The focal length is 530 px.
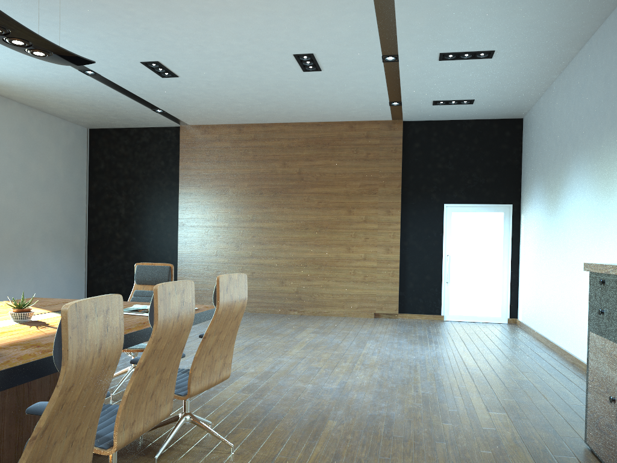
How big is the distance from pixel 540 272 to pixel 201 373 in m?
6.39

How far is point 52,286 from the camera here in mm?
10280

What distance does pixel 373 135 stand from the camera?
1003 centimetres

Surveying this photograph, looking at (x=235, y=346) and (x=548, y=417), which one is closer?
(x=548, y=417)

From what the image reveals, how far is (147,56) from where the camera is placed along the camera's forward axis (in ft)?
22.5

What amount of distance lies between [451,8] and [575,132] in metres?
2.35

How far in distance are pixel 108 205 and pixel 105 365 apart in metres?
10.2

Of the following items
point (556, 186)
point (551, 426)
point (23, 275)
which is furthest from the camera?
point (23, 275)

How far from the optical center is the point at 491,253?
384 inches

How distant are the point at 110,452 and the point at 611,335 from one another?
2812 millimetres

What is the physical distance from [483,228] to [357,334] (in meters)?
3.46

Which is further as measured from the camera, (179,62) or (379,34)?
(179,62)

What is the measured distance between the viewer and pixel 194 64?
714cm

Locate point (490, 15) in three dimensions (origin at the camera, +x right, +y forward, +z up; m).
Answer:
(1.87, 5.48, 2.46)

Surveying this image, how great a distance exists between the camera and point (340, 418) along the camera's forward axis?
4063 millimetres

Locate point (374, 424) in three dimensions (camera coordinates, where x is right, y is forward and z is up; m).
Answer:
(0.49, 3.94, -1.24)

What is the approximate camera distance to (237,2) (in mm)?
5301

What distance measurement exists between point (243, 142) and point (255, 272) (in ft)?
8.40

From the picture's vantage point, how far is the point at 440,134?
32.4 feet

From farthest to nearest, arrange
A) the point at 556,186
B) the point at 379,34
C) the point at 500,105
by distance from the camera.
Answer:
the point at 500,105, the point at 556,186, the point at 379,34

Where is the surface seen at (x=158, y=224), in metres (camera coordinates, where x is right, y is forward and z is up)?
(-3.09, 10.98, 0.65)

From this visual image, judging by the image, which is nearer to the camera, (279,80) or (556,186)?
(556,186)

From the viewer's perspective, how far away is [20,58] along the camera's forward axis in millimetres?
7031
